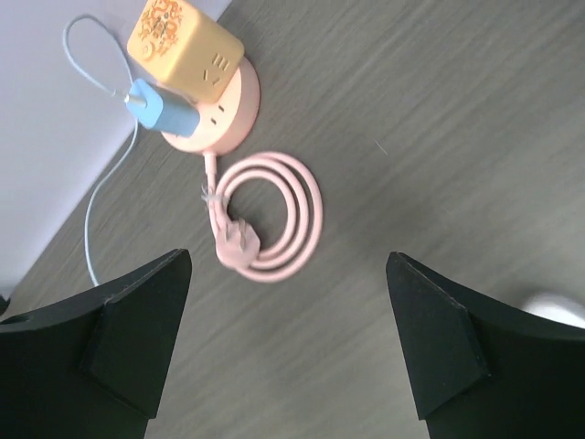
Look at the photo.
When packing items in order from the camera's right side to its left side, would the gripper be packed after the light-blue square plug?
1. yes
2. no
2. no
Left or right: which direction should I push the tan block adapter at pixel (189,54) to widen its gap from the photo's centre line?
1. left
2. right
1. left
